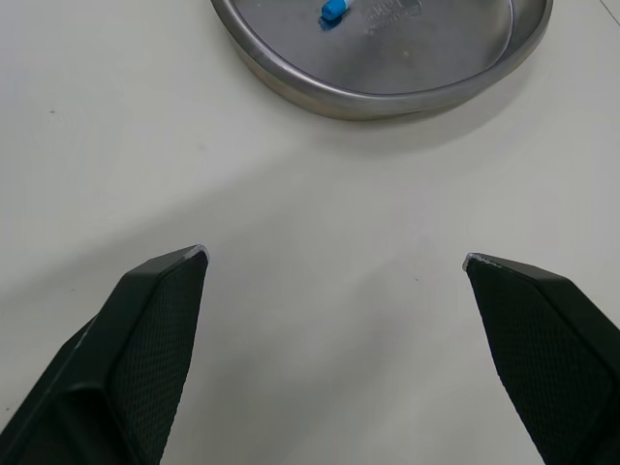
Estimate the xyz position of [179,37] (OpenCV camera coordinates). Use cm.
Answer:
(-5.4, -8.1, 15.5)

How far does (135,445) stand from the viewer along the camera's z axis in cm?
6.0

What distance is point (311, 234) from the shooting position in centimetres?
14.5

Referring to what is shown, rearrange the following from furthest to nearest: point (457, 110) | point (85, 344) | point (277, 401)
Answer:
1. point (457, 110)
2. point (277, 401)
3. point (85, 344)

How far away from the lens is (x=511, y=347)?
0.266ft

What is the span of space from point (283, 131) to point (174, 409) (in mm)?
112

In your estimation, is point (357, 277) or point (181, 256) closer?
point (181, 256)

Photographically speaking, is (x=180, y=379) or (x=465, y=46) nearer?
(x=180, y=379)

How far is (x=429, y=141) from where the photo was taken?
171 mm

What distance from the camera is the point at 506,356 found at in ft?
0.271

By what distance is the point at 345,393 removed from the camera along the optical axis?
12.8cm

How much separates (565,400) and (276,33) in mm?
169

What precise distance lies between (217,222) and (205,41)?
7.9 cm

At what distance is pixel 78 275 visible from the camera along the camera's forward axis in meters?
0.124

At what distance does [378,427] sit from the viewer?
12.6cm

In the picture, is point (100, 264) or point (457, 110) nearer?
point (100, 264)

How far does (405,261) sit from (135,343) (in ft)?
0.361

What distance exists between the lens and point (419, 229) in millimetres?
156

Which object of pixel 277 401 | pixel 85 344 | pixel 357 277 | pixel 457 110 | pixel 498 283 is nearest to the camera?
pixel 85 344

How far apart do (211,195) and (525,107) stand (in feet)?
0.524

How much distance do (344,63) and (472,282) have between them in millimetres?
120

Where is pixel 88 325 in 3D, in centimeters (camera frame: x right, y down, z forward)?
(-3.9, 1.6, 6.5)

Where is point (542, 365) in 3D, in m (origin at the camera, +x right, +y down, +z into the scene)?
(0.043, 0.025, 0.070)
